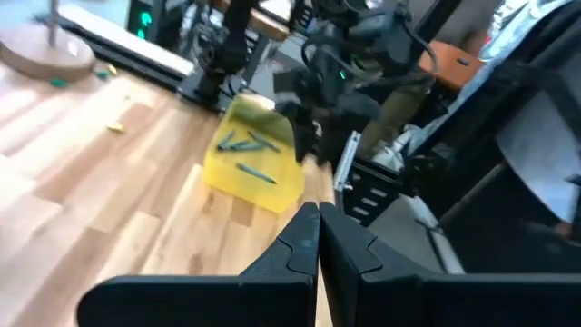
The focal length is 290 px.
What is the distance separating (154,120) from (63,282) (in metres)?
0.352

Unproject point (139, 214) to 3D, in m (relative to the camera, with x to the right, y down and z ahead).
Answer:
(-0.229, 0.073, 0.437)

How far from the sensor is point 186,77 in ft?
2.359

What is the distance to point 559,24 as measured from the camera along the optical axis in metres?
1.839

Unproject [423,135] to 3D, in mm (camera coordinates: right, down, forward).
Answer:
(1071, -247, 2396)

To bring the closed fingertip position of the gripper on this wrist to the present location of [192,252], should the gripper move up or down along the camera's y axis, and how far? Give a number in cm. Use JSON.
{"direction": "down", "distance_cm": 10.9}

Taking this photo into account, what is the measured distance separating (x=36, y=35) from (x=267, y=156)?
0.503 meters

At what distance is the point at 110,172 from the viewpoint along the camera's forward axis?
0.466 metres

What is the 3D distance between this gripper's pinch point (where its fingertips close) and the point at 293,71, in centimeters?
31.7

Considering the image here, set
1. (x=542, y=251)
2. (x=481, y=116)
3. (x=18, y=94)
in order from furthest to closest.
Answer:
(x=481, y=116)
(x=542, y=251)
(x=18, y=94)

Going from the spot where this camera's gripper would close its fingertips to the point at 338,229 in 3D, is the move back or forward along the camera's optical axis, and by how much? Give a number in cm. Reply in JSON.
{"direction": "back", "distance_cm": 2.8}

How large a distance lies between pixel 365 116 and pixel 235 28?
381 mm

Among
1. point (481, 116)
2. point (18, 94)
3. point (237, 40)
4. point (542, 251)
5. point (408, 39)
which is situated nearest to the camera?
point (408, 39)

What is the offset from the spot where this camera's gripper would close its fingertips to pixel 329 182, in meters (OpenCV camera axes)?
(0.083, 0.021, 0.623)

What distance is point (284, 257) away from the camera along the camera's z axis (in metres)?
0.065

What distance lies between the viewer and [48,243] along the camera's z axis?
13.93 inches

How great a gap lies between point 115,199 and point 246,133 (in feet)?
1.102

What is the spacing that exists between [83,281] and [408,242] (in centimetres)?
220.9

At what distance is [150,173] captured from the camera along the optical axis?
0.501 m

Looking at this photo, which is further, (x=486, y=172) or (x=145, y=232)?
(x=486, y=172)

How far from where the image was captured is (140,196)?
0.459 m

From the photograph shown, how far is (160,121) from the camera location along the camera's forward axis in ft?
1.990

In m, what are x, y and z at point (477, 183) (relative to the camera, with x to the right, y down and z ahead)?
(1.403, 0.129, 2.218)

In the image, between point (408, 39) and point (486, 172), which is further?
point (486, 172)

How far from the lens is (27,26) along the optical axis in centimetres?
56.1

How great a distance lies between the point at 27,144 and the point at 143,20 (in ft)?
6.070

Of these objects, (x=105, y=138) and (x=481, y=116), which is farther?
(x=481, y=116)
